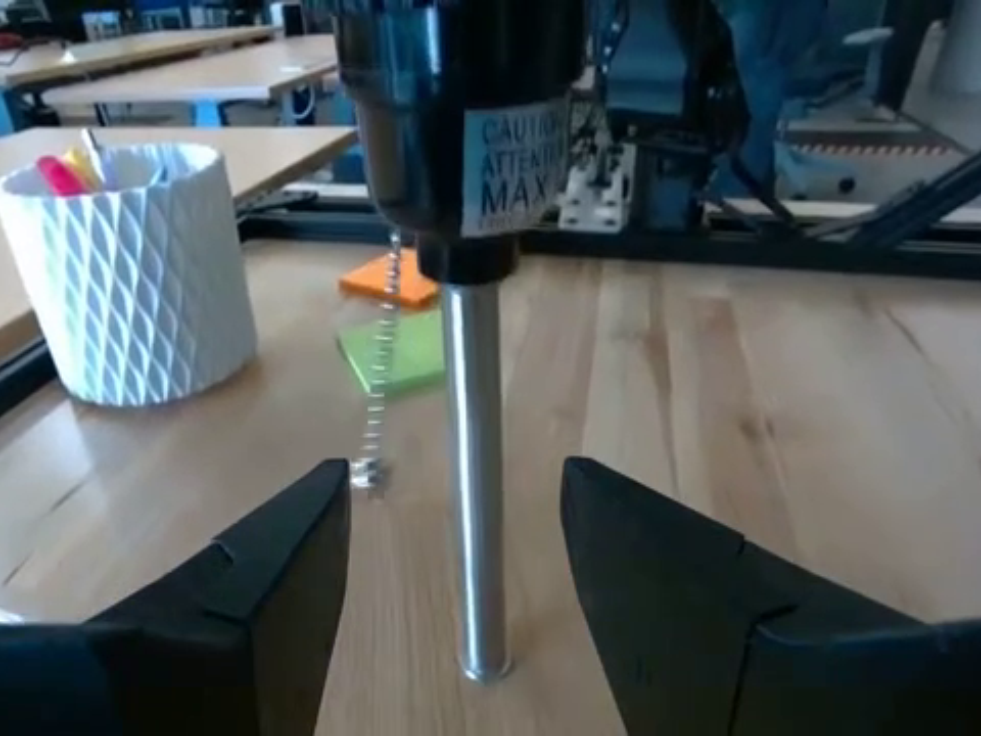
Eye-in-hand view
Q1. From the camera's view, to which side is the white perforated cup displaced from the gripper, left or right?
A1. Left.

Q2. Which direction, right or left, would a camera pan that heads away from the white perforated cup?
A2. Right.

